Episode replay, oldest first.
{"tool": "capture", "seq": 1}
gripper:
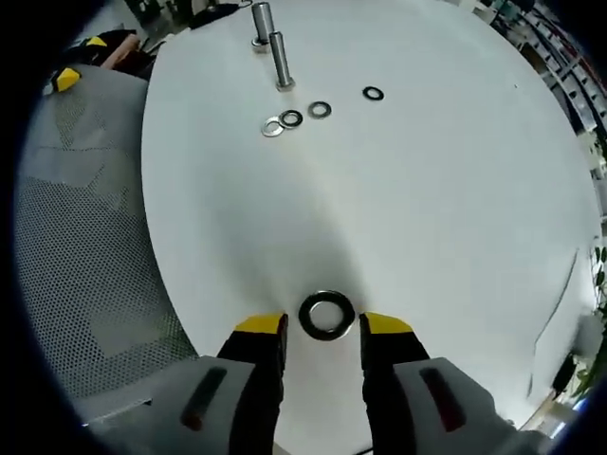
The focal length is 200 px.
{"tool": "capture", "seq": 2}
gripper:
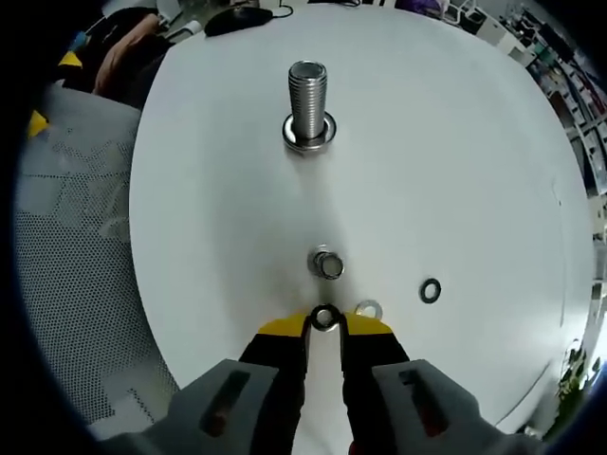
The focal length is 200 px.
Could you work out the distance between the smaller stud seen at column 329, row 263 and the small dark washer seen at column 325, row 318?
distance from the smaller stud seen at column 329, row 263 to the small dark washer seen at column 325, row 318 is roughly 1.5 in
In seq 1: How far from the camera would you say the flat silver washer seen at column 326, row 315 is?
The distance from the camera to the flat silver washer seen at column 326, row 315 is 5.3 in.
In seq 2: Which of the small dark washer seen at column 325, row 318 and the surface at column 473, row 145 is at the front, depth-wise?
In the depth comparison of the small dark washer seen at column 325, row 318 and the surface at column 473, row 145, the closer one is the small dark washer seen at column 325, row 318.
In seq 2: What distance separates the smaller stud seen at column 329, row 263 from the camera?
Measured from the camera, the smaller stud seen at column 329, row 263 is 5.2 in away.
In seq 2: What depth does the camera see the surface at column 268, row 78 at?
The surface at column 268, row 78 is at a depth of 6.2 in.
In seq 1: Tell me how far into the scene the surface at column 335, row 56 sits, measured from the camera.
Seen from the camera, the surface at column 335, row 56 lies at a depth of 6.4 in.
